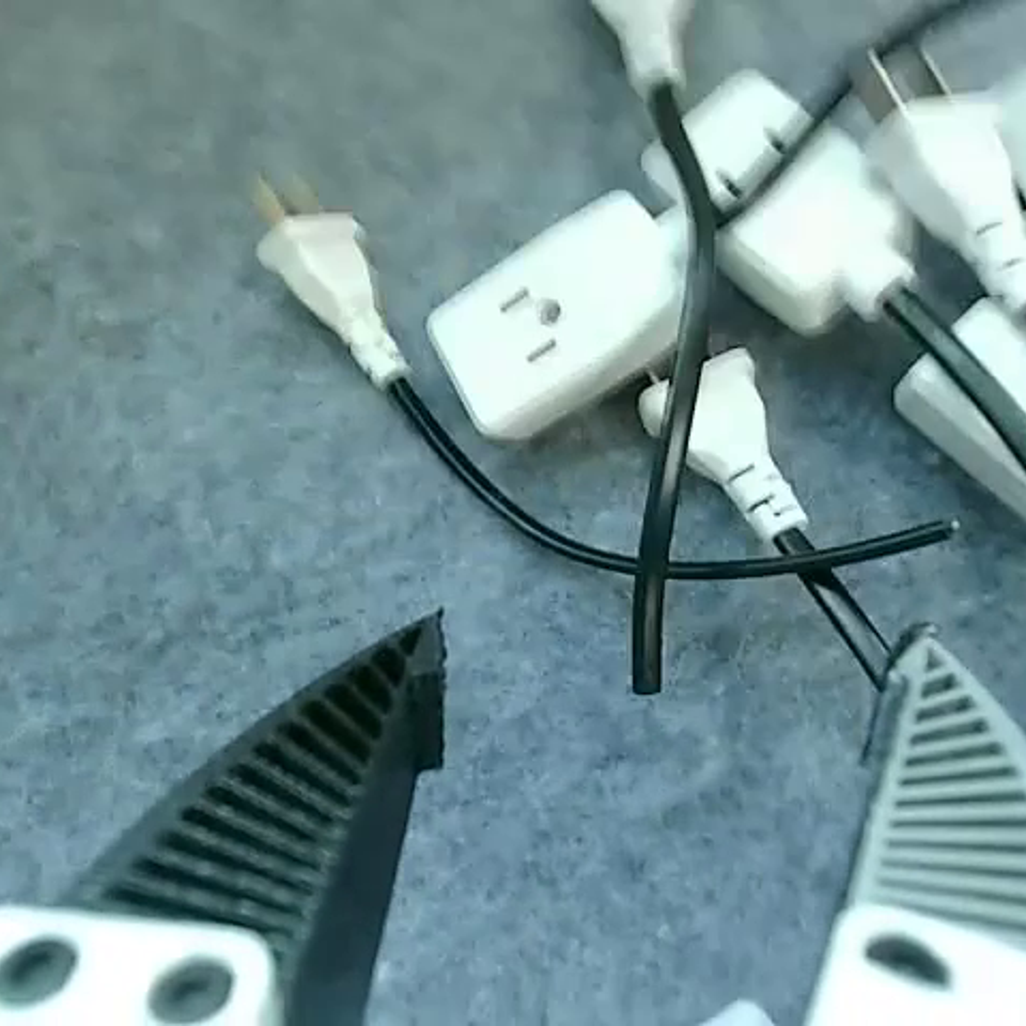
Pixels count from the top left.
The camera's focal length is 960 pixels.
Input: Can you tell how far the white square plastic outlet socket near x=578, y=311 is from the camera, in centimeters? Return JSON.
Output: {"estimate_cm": 22.0}
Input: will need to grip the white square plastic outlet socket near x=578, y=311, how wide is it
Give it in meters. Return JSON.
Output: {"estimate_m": 0.056}
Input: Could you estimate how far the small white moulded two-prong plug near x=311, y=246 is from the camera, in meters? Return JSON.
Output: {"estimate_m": 0.252}
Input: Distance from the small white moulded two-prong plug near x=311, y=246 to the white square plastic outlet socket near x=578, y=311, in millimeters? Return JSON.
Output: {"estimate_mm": 78}
